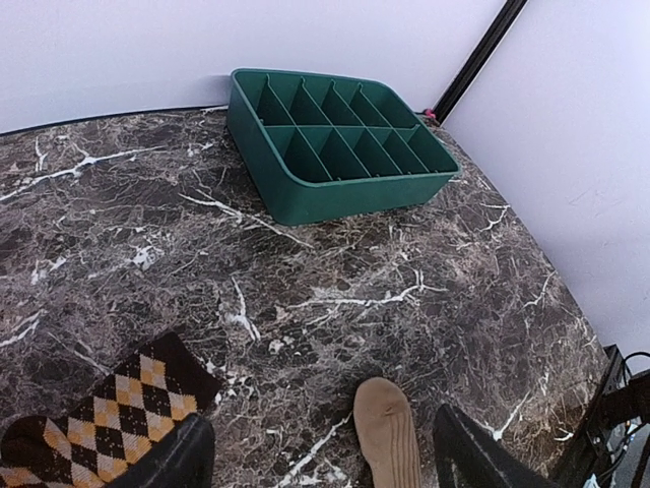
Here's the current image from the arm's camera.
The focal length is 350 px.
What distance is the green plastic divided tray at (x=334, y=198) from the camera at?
39.2cm
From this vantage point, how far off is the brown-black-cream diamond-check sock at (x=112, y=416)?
22.3cm
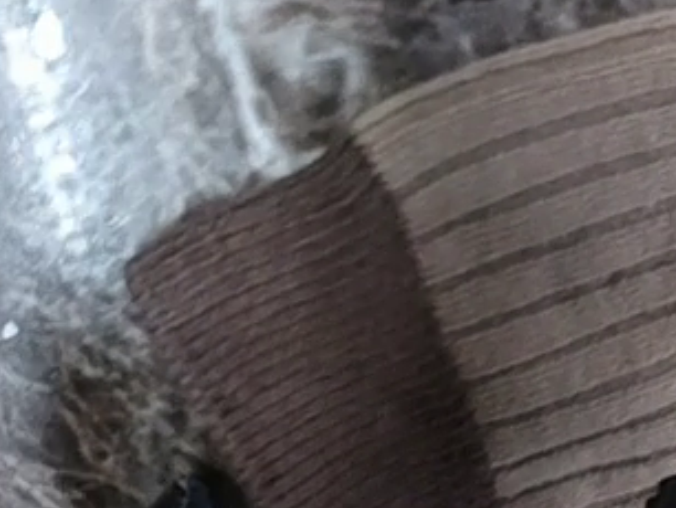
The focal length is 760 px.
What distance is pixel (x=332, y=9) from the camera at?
7.7cm
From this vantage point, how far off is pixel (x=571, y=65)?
8.1cm
